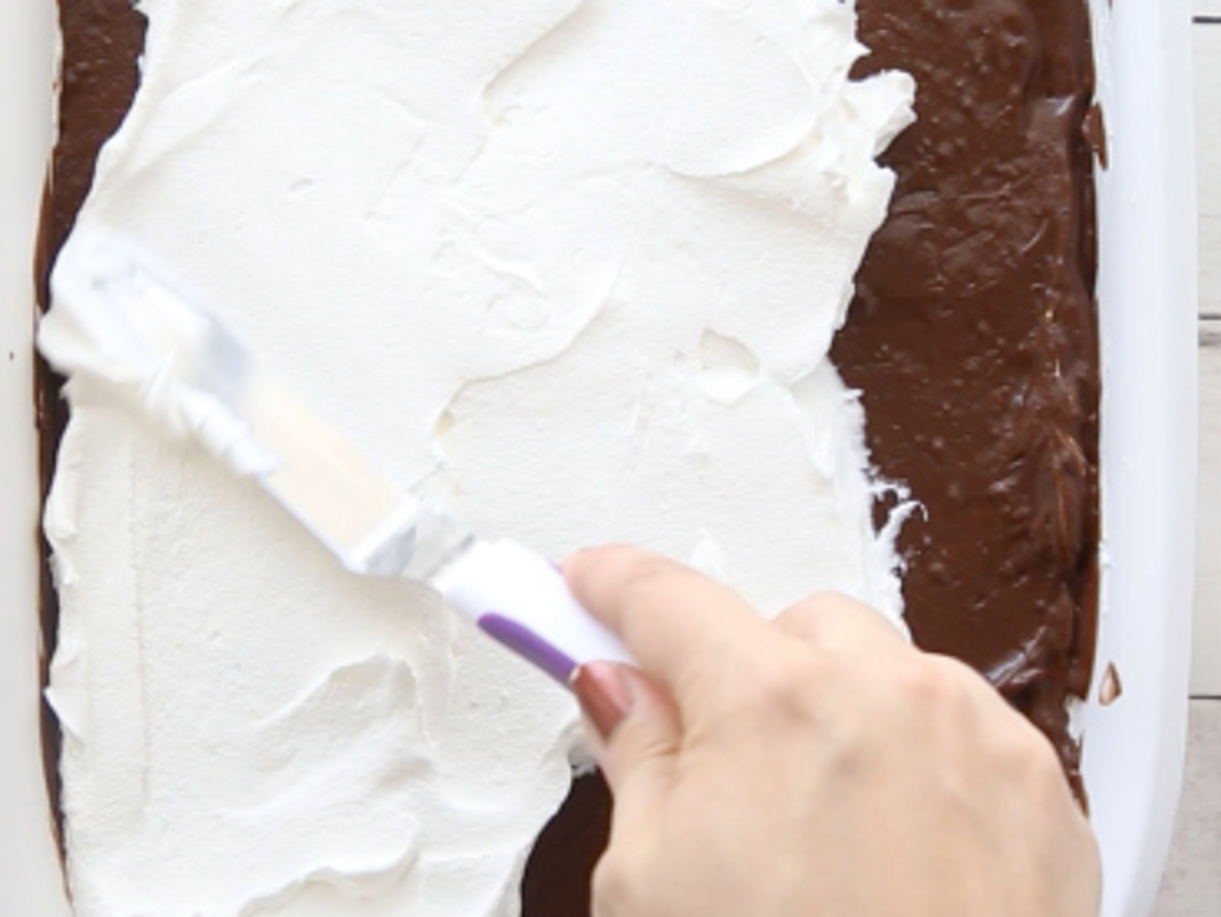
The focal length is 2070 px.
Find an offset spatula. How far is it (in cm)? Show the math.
Position in the image: (295, 453)
Edge pixels: (57, 275), (631, 658)
Span in pixels = sqrt((631 - 57)**2 + (658 - 275)**2) = 690 px
Actual span ~ 14.0 cm
Depth = focal length * actual span / span in pixels = 2070 * 14.0 / 690 = 42.0 cm
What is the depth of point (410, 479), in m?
0.429
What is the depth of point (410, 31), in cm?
43.6
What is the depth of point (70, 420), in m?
0.440
